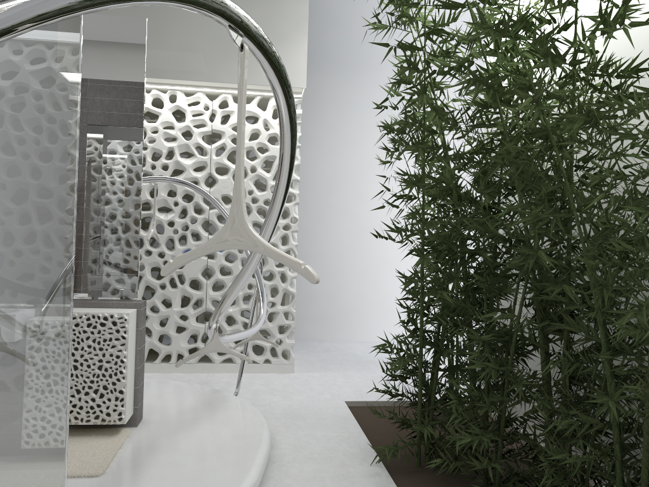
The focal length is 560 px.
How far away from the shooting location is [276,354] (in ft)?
22.7

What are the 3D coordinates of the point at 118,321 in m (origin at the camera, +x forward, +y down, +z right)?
(3.56, 0.50, -1.31)

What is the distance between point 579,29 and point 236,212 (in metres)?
3.49

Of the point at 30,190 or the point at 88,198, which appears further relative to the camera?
the point at 88,198

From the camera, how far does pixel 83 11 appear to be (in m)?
0.95

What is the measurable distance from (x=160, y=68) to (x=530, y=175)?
4400mm

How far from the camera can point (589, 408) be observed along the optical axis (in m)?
2.85

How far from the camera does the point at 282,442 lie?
406 cm

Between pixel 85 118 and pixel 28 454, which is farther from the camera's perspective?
pixel 85 118

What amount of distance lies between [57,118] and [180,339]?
4395mm

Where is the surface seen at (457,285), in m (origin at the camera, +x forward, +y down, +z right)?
(3.61, 0.27, 0.85)

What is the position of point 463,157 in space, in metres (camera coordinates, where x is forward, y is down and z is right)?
(3.56, -0.54, 0.88)

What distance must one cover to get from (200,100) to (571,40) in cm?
389

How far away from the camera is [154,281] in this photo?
6.16 meters

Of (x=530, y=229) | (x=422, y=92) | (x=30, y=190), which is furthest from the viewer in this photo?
(x=530, y=229)

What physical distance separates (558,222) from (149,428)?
2.90 m

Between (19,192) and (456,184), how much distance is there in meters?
2.79

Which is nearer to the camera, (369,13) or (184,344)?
(184,344)

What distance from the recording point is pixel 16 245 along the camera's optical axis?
5.78 feet

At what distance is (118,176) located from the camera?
13.0 ft

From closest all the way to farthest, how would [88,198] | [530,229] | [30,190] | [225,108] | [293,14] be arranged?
[30,190] < [530,229] < [88,198] < [293,14] < [225,108]

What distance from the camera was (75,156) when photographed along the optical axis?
233cm

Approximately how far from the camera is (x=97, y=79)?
3.93 meters
